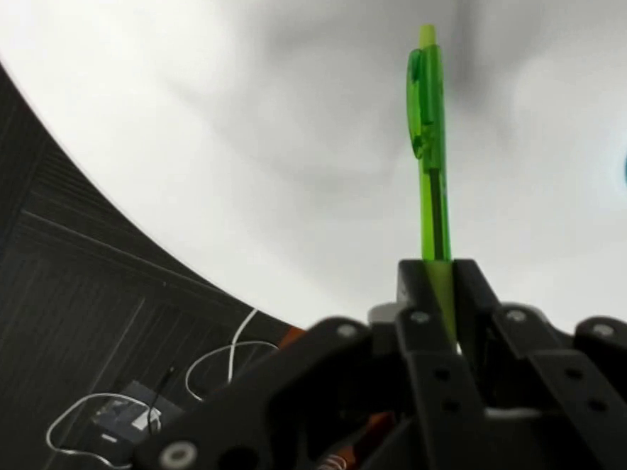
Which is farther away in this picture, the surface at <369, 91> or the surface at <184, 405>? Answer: the surface at <184, 405>
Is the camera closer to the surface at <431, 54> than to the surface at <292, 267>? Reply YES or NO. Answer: YES
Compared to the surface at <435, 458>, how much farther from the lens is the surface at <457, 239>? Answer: 242mm
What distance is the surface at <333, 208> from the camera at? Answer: 291mm
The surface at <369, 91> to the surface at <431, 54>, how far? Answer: 73mm
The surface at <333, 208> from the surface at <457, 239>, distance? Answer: 82mm
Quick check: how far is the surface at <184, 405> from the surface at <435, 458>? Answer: 1369mm
